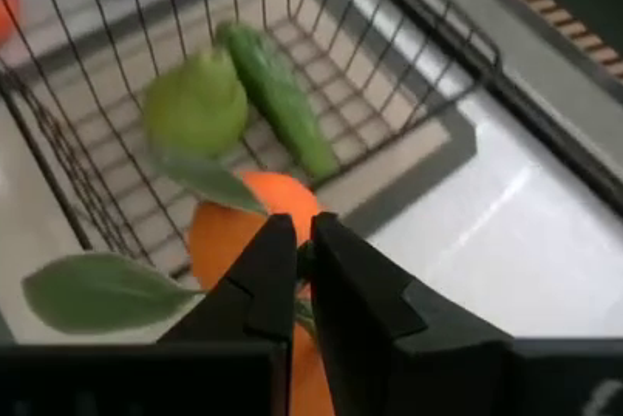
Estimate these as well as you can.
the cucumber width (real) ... 4 centimetres
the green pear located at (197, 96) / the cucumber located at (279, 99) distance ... 8 centimetres
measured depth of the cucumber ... 40 centimetres
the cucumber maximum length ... 15 centimetres
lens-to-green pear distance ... 35 centimetres
